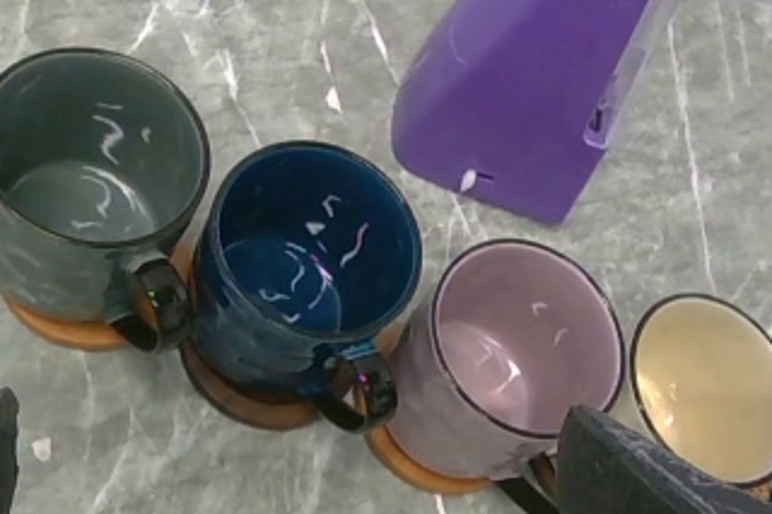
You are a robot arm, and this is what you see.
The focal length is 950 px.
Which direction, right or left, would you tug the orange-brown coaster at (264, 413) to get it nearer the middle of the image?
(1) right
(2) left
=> (1) right
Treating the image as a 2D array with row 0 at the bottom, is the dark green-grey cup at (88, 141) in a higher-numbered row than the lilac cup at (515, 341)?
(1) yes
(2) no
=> (1) yes
